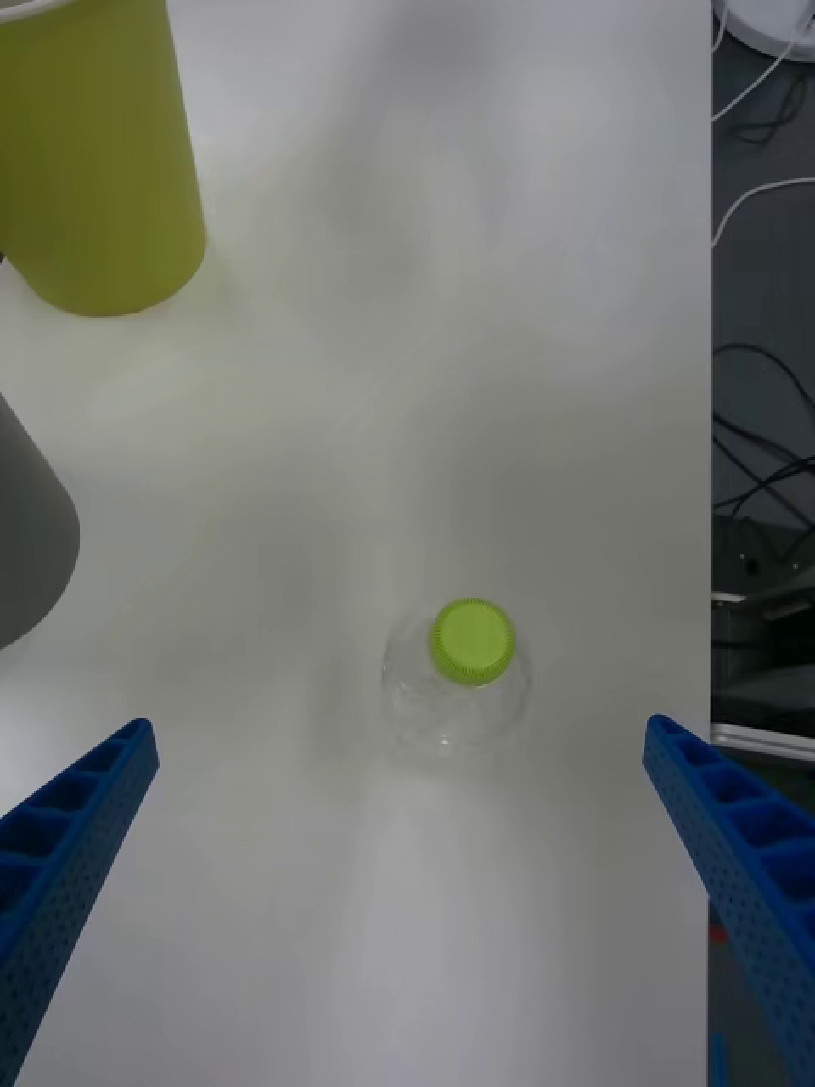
Would a 1 centimetre slot accommodate the lime-green cap widthwise? Return a boolean.
false
Work out which of the lime-green cap and the large gray tapered paper-cup-shaped bin near (38, 527) is closer to the camera.
The lime-green cap, by the look of it.
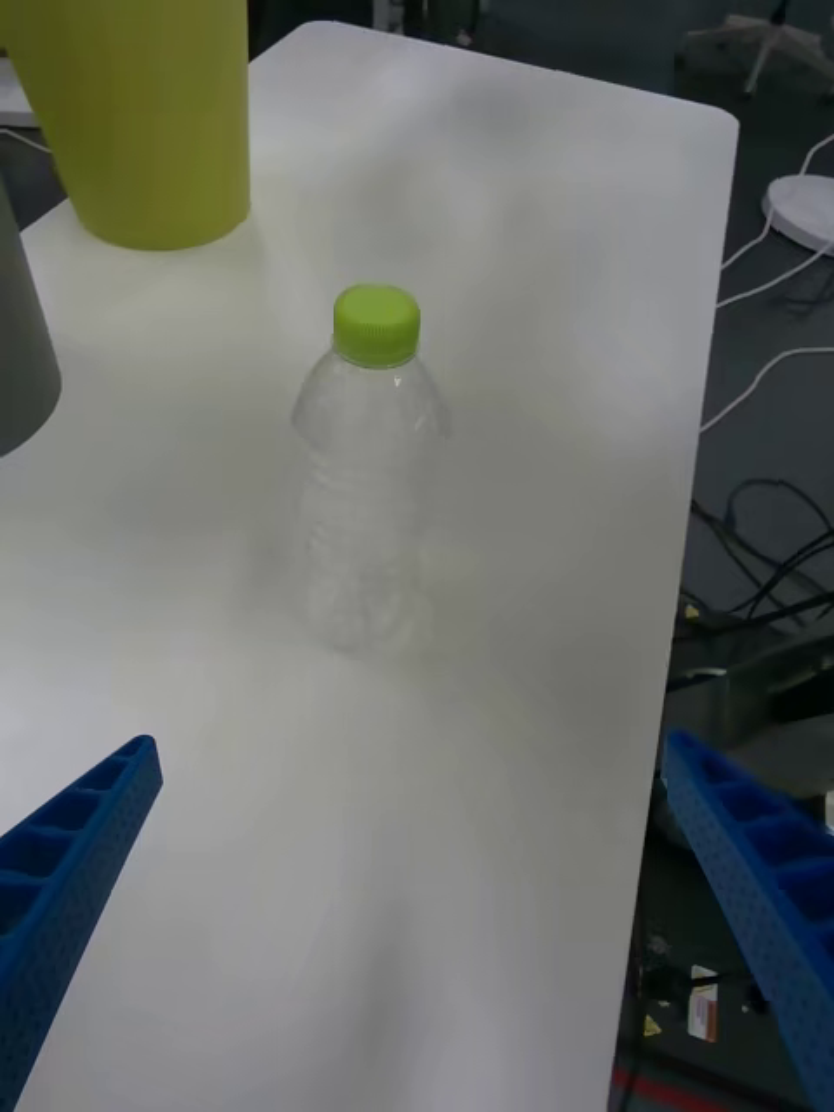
Work out which of the large yellow-green tapered bin near (139, 122) and the lime-green cap is closer to the camera.
The lime-green cap, by the look of it.
